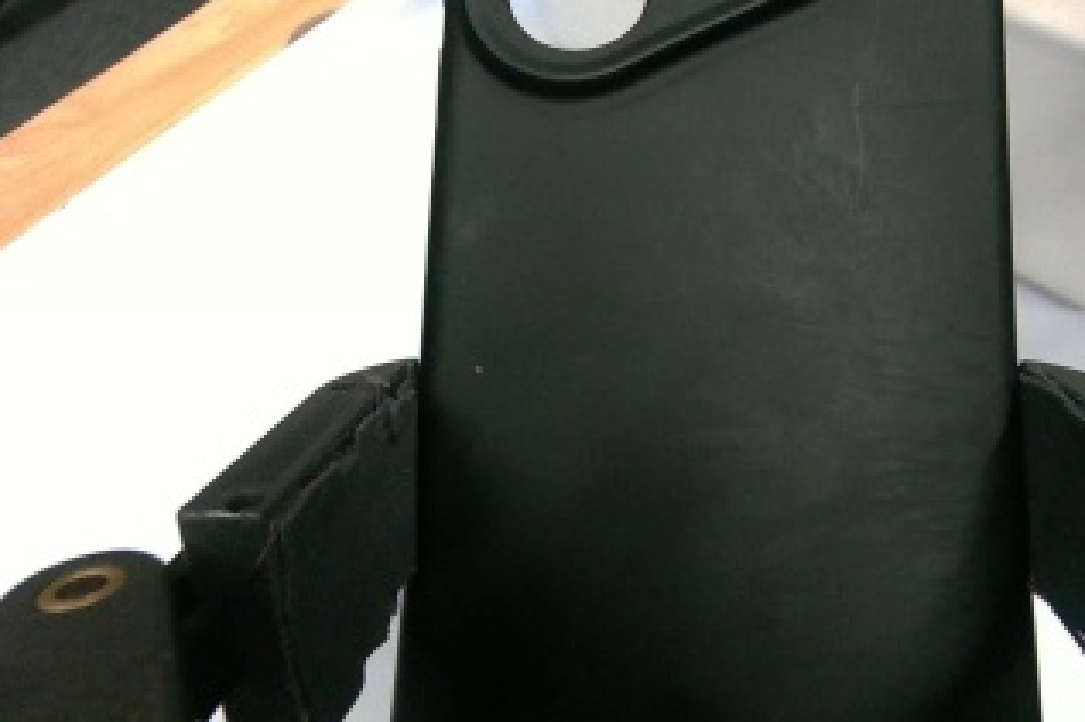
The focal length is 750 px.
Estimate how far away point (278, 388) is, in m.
0.258
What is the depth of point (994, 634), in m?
0.084
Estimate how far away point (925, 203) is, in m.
0.090
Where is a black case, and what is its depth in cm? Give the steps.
Pixel: (720, 607)
Edges: (423, 379), (1012, 376)
Size in the image = √((1012 - 423)² + (379 - 376)²) = 589 px
Physical size ≈ 7.1 cm
Depth = focal length · physical size / size in the image = 750 · 7.1 / 589 = 9.0 cm
